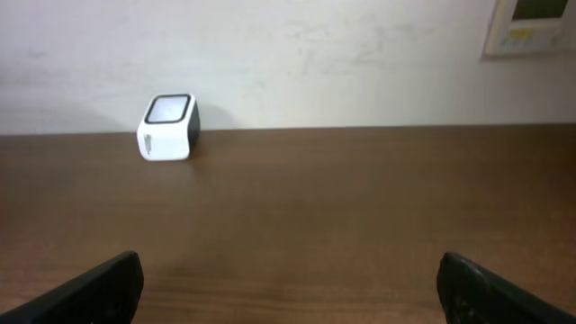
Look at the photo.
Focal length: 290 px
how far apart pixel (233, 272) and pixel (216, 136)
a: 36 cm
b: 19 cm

a

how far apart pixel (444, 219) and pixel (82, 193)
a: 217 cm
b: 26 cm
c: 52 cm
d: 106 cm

c

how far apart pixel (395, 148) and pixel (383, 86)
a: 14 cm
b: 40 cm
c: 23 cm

a

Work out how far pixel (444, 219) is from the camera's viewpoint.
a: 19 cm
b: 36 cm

b

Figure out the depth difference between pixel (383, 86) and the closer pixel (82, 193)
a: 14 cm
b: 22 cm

a

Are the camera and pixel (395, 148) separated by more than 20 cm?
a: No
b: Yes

b

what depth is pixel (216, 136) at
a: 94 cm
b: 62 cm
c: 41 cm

b

